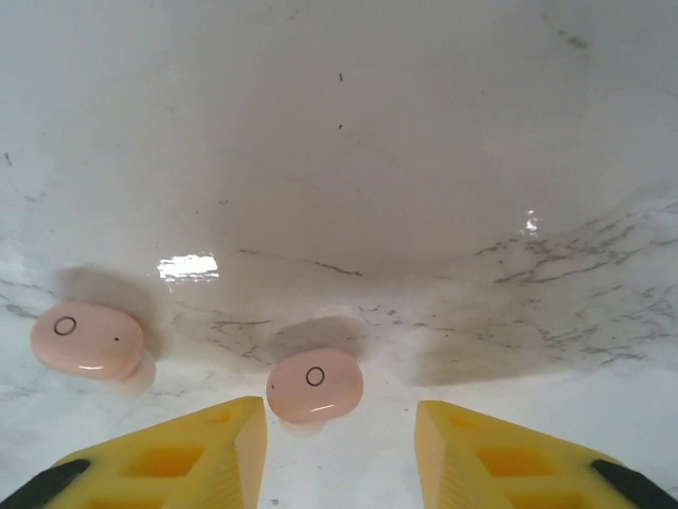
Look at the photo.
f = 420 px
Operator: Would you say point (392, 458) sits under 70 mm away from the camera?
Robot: Nope.
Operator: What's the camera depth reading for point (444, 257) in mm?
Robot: 82 mm.
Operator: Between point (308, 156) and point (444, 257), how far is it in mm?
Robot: 32 mm.
